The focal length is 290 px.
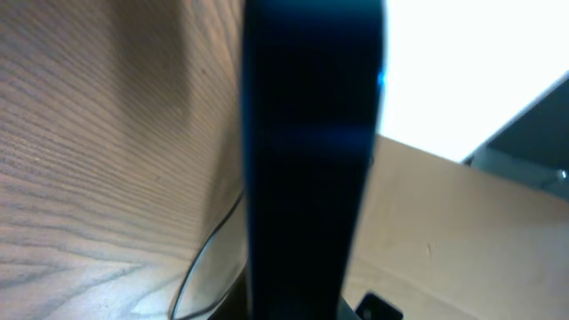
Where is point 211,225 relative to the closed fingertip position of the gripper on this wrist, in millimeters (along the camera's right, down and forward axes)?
(-89, 44, 249)

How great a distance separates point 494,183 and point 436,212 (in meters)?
0.191

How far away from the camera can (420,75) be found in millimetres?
635

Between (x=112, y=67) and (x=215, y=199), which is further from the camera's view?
(x=215, y=199)

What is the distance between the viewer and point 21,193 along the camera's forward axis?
0.143 meters

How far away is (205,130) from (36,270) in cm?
14.8

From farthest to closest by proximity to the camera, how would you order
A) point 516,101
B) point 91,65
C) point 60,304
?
point 516,101 > point 60,304 > point 91,65

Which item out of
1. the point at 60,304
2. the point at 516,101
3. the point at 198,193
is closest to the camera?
the point at 60,304

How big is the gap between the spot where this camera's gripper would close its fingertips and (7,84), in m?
0.136

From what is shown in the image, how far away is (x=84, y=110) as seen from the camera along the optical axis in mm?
154

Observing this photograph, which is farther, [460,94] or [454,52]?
[460,94]

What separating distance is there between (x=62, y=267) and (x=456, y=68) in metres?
0.671

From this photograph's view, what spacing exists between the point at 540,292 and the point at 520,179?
306 mm

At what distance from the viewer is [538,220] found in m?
0.799

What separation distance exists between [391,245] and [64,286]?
0.834 metres

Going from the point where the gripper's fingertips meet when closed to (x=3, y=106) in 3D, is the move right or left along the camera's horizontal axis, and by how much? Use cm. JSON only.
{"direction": "left", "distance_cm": 12.0}

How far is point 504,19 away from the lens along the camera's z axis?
0.444 meters

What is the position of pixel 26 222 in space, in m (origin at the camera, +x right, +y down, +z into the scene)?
(-0.137, 0.033, 0.151)

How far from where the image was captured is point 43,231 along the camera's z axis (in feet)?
0.526

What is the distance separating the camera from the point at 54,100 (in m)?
0.139

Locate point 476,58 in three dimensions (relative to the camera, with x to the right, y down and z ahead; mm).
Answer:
(351, -189, 530)

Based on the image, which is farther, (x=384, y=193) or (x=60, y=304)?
(x=384, y=193)

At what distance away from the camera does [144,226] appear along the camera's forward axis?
0.236 m

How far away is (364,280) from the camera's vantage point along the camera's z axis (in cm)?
84.4

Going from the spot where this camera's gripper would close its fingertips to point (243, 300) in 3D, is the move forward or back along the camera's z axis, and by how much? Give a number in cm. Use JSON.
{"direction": "back", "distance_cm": 2.4}

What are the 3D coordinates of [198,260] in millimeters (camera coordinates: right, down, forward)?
(-108, 123, 352)
